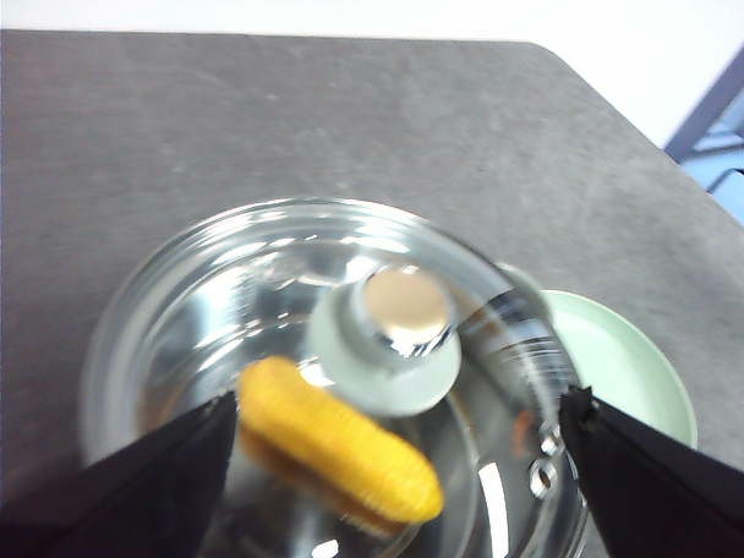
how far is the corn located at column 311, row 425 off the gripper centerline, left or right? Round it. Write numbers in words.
five centimetres to the left
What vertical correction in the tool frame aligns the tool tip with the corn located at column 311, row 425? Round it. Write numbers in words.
nine centimetres down
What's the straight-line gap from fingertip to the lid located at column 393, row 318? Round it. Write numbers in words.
nine centimetres
